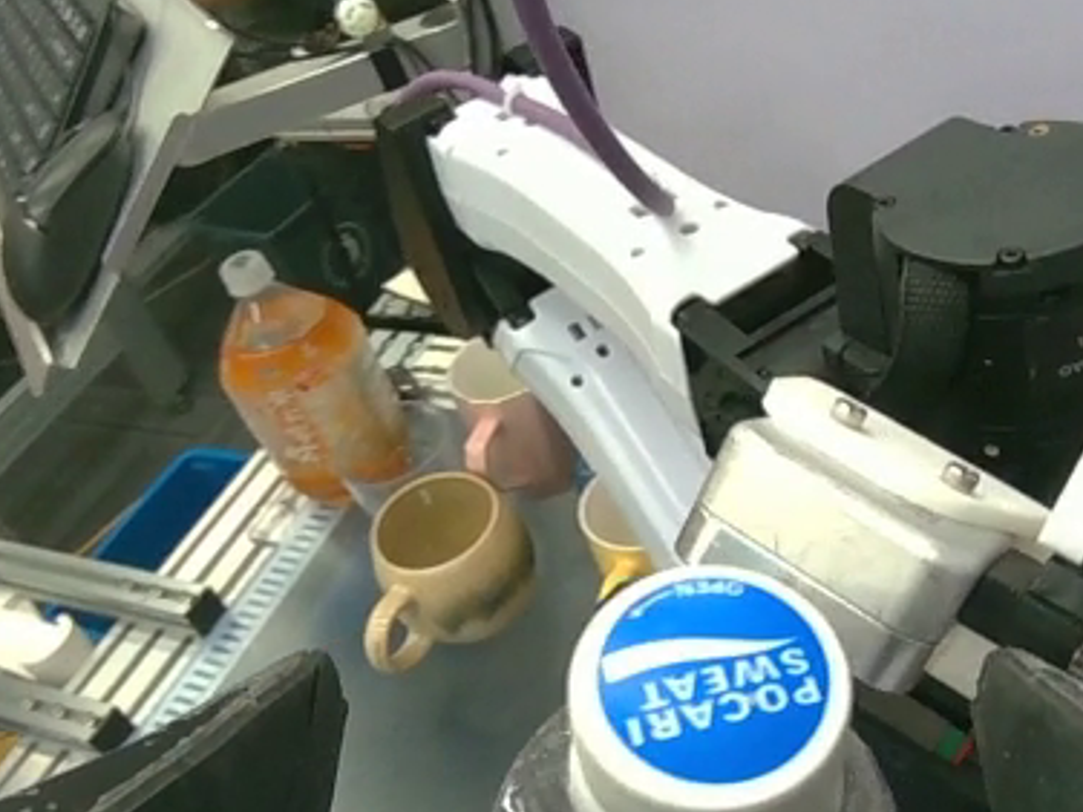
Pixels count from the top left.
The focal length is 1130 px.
(1) Scanning the photo from top to bottom, which of the bottle near x=309, y=390 or the cap near x=704, y=678 would you reach first?
Solution: The bottle.
(2) Would swinging the camera right bring the bottle near x=309, y=390 closer to the middle of the image?
Solution: No.
(3) Held up as a printed transparency and seen from its reverse side, which side of the bottle near x=309, y=390 would the cap near x=704, y=678 be on, left or right?
Solution: Left.
(4) Comparing the bottle near x=309, y=390 with the cap near x=704, y=678, is it an error to call the bottle near x=309, y=390 the smaller one?
Solution: Yes.
(5) If a sorter got both items wrong, which would it have put in the 'large' bin: the cap near x=704, y=678 or the bottle near x=309, y=390?
Solution: The cap.
(6) If the cap near x=704, y=678 gets towed away from the middle of the image, which side goes last, right or left?
Solution: Left.
